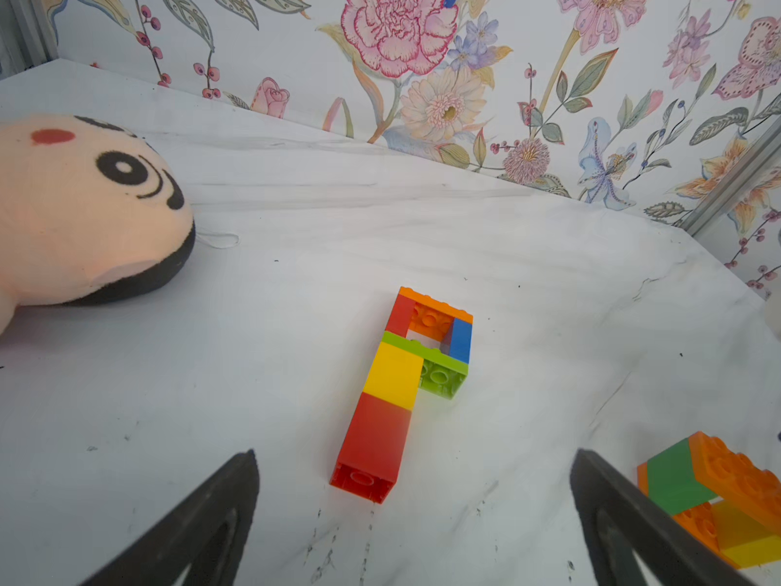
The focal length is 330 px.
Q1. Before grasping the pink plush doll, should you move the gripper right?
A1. No.

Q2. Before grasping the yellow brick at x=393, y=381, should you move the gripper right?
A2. No.

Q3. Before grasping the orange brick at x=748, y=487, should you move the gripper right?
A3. Yes.

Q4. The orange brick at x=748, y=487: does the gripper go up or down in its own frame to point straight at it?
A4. down

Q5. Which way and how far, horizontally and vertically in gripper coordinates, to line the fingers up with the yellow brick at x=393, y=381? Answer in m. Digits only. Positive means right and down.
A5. (-0.014, 0.050)

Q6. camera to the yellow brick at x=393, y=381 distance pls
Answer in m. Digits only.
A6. 0.199

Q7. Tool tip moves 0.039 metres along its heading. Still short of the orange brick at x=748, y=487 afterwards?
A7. Yes.

